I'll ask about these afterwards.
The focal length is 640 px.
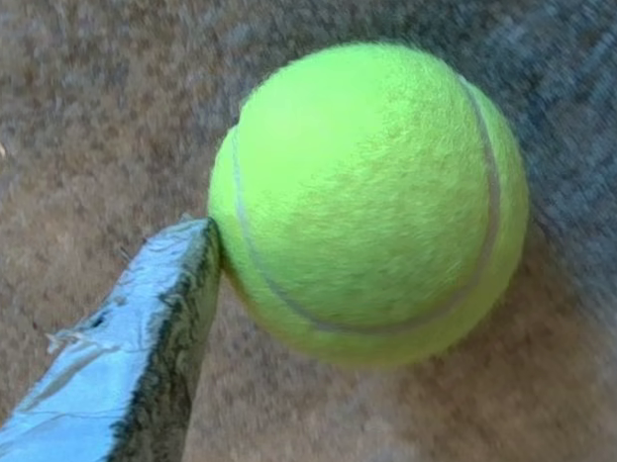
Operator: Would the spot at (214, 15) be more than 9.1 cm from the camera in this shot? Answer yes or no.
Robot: Yes.
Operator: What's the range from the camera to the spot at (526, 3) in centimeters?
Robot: 13.9
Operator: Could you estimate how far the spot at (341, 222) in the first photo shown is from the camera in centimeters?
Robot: 10.9
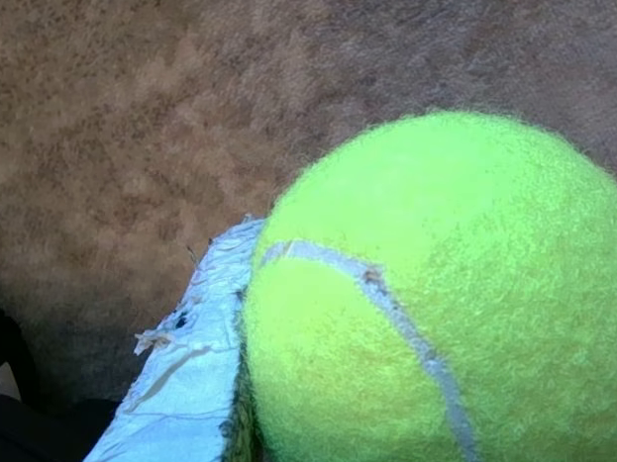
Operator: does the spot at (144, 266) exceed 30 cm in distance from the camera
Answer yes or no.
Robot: Yes.
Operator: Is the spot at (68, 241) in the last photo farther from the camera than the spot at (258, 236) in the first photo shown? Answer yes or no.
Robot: Yes.
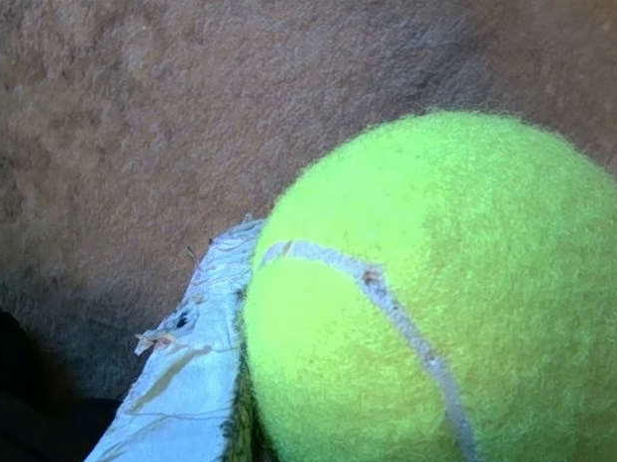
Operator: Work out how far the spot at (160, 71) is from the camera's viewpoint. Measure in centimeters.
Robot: 45.9
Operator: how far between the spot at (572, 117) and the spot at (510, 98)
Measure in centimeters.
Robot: 4.6
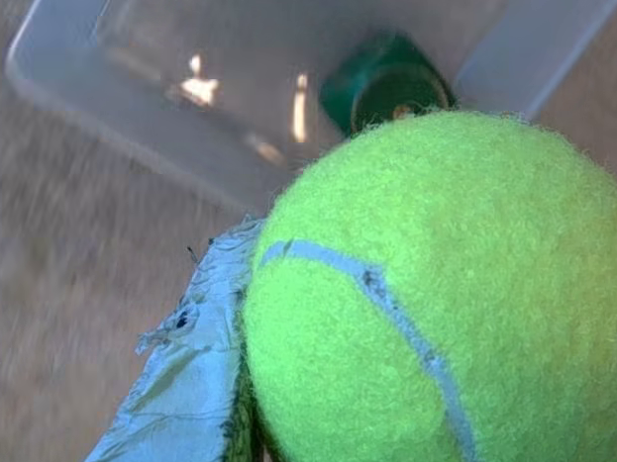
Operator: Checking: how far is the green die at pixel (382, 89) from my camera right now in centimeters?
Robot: 27.9
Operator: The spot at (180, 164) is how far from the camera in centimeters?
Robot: 27.7
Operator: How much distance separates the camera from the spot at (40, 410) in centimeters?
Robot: 37.1
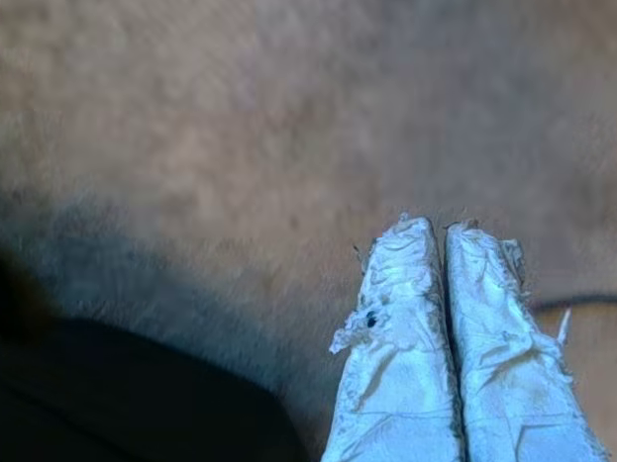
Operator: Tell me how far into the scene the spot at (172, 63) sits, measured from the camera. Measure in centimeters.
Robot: 43.3
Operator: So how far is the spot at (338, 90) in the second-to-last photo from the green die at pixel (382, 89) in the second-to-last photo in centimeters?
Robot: 2.3
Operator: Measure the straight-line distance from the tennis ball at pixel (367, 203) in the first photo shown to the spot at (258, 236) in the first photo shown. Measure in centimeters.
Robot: 2.2
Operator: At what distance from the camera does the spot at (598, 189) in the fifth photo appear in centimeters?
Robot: 43.5
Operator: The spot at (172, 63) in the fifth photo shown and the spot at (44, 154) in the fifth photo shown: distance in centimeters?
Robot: 11.6
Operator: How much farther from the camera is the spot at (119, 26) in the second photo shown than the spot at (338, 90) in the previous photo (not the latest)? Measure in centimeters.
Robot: 16.2
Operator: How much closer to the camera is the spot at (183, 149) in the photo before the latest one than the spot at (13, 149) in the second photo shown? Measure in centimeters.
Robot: 19.5
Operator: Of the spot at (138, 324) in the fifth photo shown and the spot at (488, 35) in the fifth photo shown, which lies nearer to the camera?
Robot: spot at (488, 35) in the fifth photo shown
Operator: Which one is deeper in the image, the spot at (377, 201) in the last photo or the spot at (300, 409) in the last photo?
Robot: spot at (300, 409) in the last photo
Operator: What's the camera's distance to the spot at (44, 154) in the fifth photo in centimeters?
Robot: 47.0
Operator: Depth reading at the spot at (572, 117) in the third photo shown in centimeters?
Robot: 42.8
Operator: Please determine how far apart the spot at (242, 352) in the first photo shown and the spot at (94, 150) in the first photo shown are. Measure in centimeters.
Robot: 7.1
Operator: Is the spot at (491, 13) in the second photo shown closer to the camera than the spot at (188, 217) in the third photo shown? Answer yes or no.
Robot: Yes.
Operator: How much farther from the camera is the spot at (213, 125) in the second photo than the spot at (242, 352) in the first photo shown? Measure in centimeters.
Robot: 26.5
